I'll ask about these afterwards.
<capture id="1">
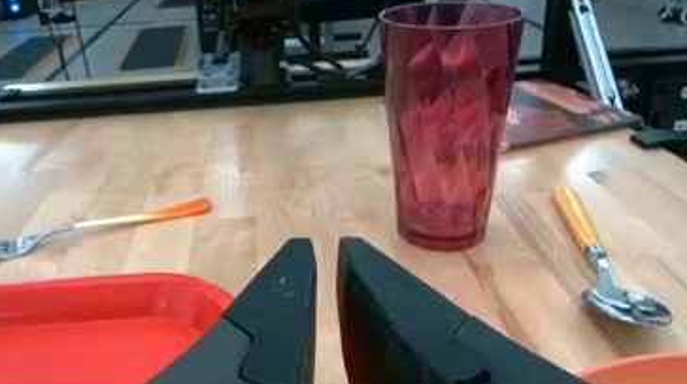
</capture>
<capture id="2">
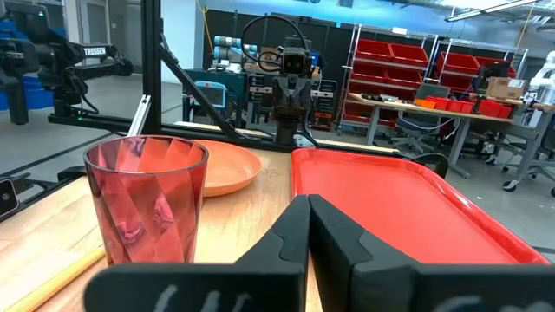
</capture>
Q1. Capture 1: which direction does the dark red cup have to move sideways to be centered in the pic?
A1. left

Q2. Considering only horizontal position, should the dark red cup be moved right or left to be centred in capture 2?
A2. right

